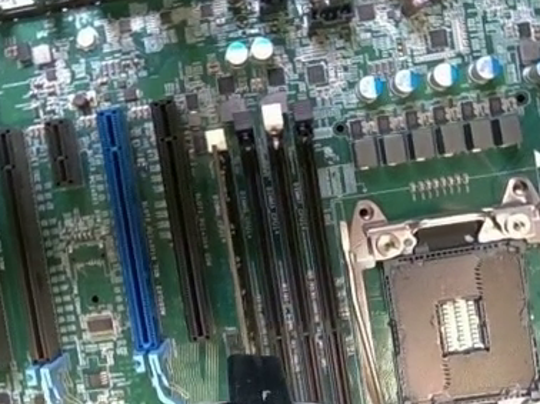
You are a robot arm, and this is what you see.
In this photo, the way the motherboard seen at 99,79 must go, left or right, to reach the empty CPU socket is right.
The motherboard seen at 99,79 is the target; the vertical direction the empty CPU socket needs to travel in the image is up.
